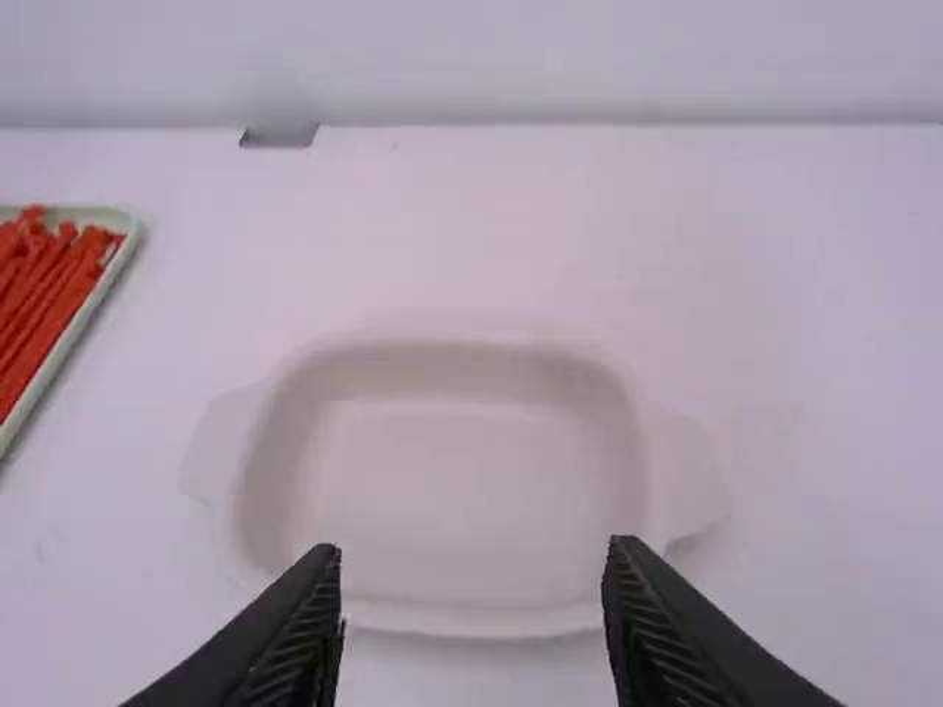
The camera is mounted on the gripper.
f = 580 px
> Would moving the gripper 40 cm in its pointing direction leave it still before the white dish at (442, 361)? Return a boolean.
false
> Could you tell me how far to the left or right the white dish at (442, 361) is from the fingers? (Unit: centimetres) Tell me briefly.
Roughly 1.8 cm left for the white dish at (442, 361).
